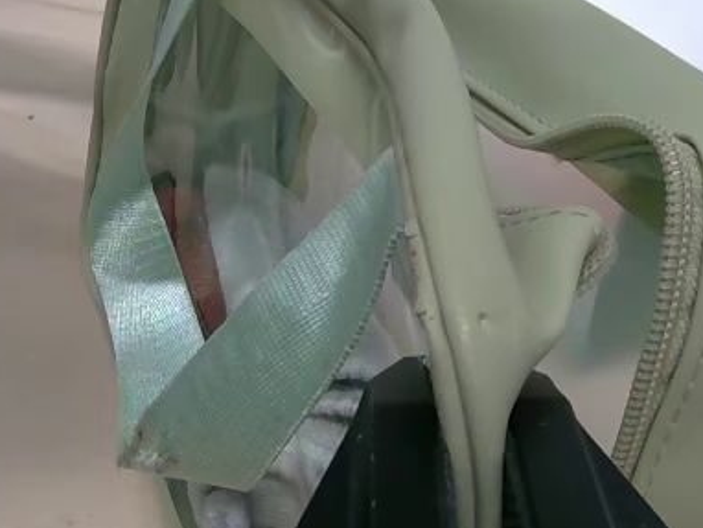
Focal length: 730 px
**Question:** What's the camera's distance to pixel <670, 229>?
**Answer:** about 85 millimetres

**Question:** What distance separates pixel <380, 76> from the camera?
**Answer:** about 110 millimetres

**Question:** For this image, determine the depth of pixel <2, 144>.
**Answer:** about 339 millimetres

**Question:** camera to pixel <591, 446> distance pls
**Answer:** about 68 millimetres

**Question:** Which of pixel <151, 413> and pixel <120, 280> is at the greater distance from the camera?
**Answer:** pixel <120, 280>

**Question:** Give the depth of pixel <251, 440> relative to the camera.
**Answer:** about 110 millimetres

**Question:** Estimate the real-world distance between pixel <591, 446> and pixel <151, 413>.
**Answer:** about 70 millimetres

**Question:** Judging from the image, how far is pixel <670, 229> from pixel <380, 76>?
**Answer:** about 48 millimetres

